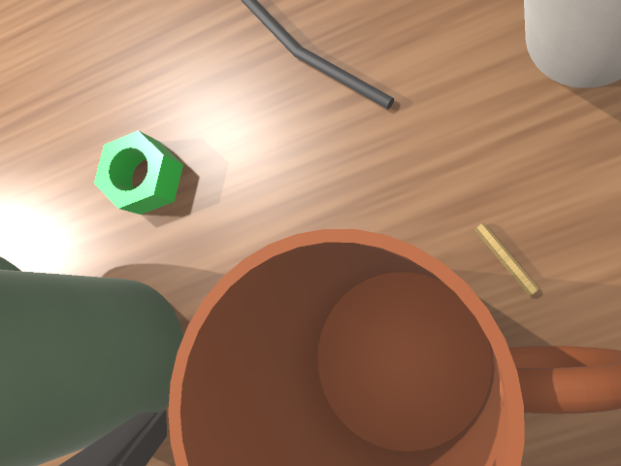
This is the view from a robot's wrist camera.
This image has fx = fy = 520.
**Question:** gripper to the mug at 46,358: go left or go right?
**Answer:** left

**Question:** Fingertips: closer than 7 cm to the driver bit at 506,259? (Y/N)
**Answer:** N.

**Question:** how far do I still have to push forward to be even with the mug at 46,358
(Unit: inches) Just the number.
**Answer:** 2.2

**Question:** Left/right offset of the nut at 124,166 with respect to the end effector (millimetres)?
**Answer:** left 119

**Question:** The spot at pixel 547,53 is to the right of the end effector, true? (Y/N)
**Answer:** Y.

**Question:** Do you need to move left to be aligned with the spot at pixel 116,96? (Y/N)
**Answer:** Y.

